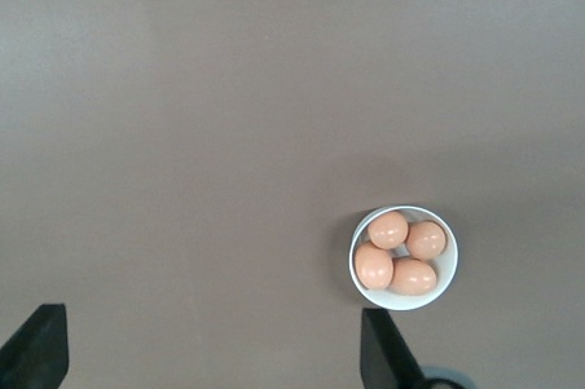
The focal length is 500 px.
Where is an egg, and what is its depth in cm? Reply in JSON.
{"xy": [373, 262], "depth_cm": 54.4}
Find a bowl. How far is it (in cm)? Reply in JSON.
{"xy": [445, 264], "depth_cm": 55.4}
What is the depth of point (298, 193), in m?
0.579
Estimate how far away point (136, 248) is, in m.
0.589
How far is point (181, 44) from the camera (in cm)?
55.8
